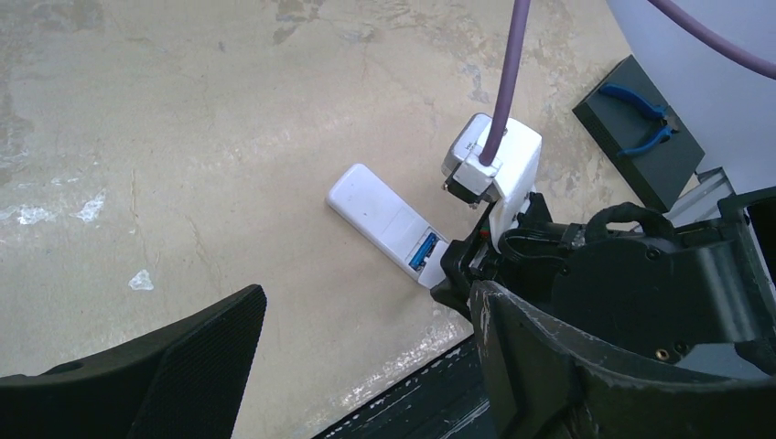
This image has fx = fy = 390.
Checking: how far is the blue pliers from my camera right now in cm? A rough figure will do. 57
